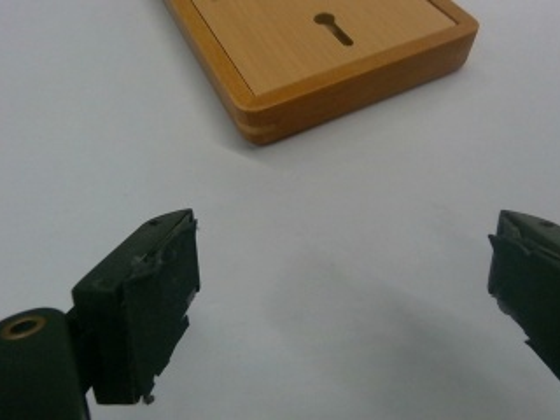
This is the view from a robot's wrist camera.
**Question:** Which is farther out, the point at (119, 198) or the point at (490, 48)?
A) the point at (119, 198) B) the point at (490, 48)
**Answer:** B) the point at (490, 48)

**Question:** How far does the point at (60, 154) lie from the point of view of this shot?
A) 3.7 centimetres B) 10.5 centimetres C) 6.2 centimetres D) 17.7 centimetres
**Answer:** D) 17.7 centimetres

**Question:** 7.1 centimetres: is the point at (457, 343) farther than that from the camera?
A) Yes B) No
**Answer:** A) Yes

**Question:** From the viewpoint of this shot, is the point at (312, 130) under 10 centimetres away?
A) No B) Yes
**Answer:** A) No

